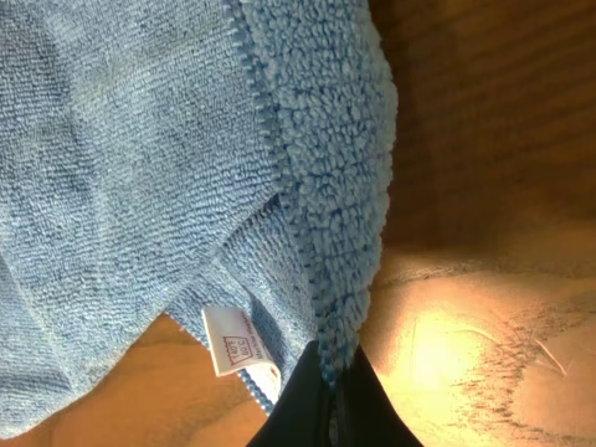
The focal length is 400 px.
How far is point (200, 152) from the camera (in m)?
0.121
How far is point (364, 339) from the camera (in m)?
0.126
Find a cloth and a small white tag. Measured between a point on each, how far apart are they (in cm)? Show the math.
Cloth: at (164, 129), depth ≈ 12.4 cm
Small white tag: at (239, 352), depth ≈ 12.8 cm
Difference in the image plane ≈ 7.3 cm
Depth difference = 12.8 - 12.4 = 0.4 cm
Total distance = √(difference in the image plane² + depth difference²) = √(7.3² + 0.4²) = 7.3 cm
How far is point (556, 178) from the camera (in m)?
0.097
